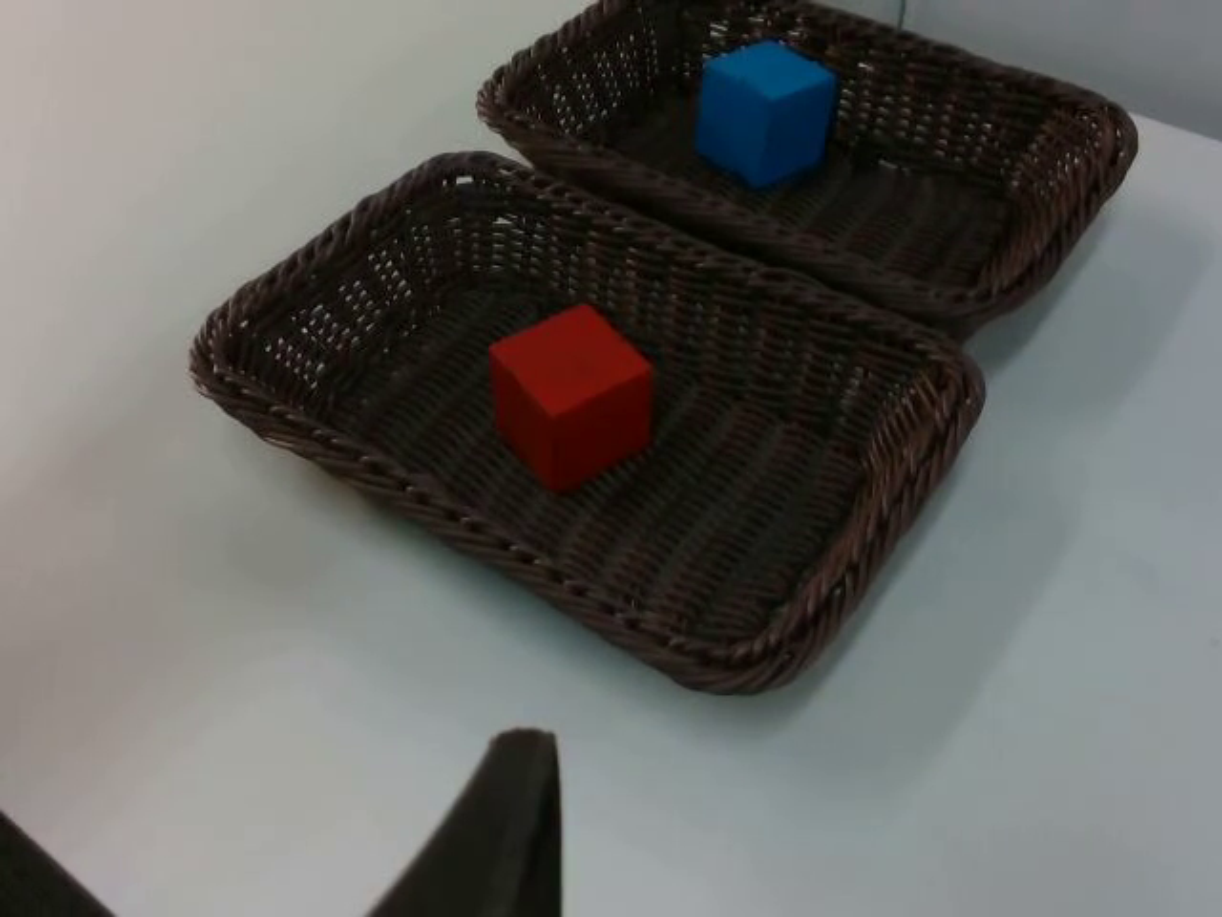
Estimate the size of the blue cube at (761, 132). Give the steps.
True size ≈ 7.4 cm
Opposite edges: (753, 185), (777, 44)
Apparent size = √((777 − 753)² + (185 − 44)²) = 143 px
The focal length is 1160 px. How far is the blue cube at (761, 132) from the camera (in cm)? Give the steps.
Depth = focal length × true size ÷ apparent size = 1160 × 7.4 ÷ 143 = 60.0 cm
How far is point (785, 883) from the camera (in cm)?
38.8
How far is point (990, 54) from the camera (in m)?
0.755
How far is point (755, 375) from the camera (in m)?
0.514
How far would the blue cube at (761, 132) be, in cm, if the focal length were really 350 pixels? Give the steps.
Depth = focal length × true size ÷ apparent size = 350 × 7.4 ÷ 143 = 18.1 cm
